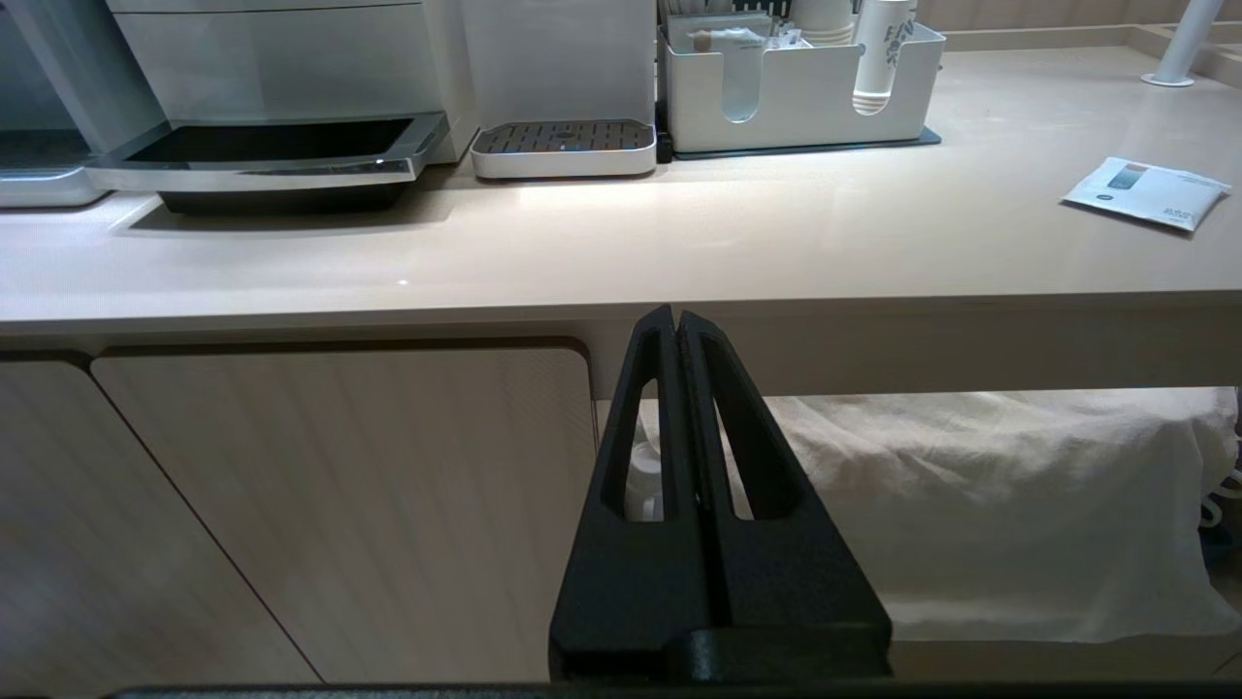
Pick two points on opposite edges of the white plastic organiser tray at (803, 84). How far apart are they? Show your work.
Real span ≈ 9.5 cm
Endpoints: (802, 48), (807, 144)
Span in pixels = √((807 - 802)² + (144 - 48)²) = 96 px
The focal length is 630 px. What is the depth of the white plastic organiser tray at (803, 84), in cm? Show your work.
Depth = focal length · real span / span in pixels = 630 · 9.5 / 96 = 62.3 cm
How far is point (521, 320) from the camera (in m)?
0.47
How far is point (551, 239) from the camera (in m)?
0.55
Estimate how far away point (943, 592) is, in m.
0.80
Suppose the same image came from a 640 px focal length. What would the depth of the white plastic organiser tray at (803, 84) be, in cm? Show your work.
Depth = focal length · real span / span in pixels = 640 · 9.5 / 96 = 63.3 cm
